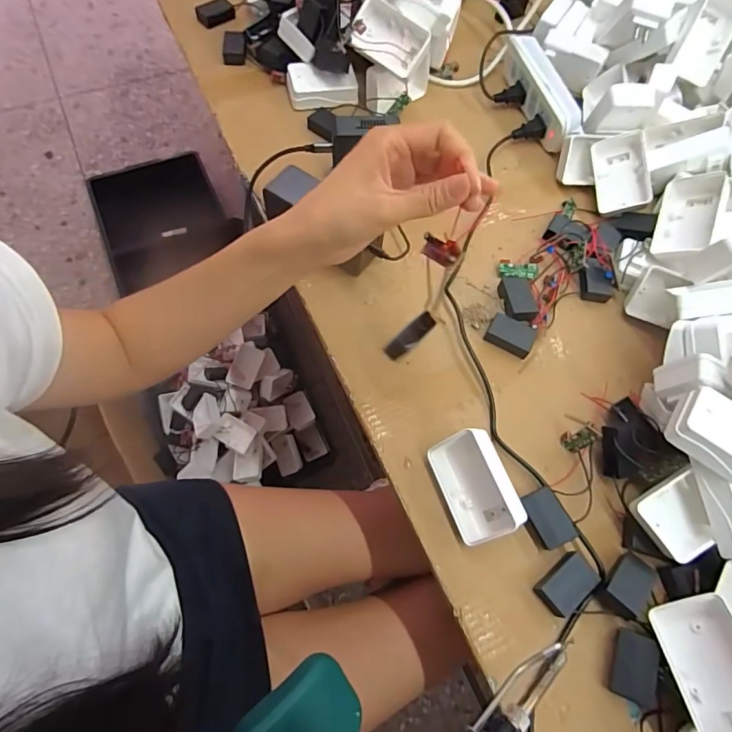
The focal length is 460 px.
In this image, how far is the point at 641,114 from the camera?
1.783 feet

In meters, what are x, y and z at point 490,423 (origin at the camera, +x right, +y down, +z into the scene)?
(0.122, 0.057, 0.452)

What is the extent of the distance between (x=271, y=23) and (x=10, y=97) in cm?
144.7

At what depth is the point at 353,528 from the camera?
1.770 feet

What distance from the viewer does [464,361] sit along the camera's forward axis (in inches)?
18.78

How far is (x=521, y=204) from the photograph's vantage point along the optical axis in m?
0.57

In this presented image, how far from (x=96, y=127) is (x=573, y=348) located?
66.10 inches

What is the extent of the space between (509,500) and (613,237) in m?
0.35

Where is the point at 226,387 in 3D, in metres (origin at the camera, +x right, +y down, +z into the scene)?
(-0.290, 0.046, 0.959)

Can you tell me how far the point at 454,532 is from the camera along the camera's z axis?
39.9cm

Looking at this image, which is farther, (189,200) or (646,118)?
(189,200)

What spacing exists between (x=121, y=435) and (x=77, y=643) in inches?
29.95

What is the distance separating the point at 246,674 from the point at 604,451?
0.40 m

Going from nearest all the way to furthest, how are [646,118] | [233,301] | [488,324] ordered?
1. [233,301]
2. [488,324]
3. [646,118]

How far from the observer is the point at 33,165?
1.44 metres

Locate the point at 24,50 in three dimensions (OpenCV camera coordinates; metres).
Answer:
(-1.168, -1.076, 1.594)

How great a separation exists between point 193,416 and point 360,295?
589 millimetres

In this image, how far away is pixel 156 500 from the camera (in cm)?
54.0

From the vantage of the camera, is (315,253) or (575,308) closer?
(315,253)

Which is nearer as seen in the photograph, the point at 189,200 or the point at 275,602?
the point at 275,602

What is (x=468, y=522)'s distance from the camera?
0.40 meters

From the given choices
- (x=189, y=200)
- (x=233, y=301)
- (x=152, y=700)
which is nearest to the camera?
(x=152, y=700)

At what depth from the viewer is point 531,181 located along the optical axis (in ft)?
1.92
